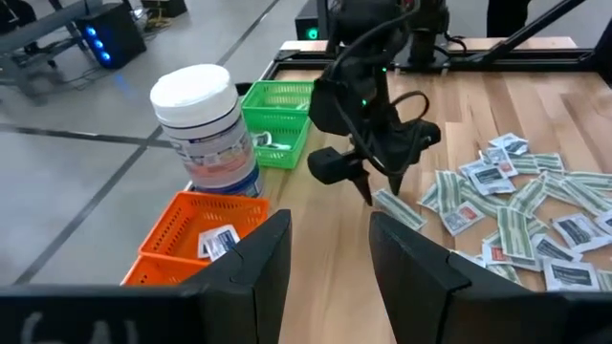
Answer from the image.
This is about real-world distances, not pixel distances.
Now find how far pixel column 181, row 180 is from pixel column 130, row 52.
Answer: 2.36 m.
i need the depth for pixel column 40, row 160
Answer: 2.34 m.
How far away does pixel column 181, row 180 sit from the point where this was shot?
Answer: 1.99 m.
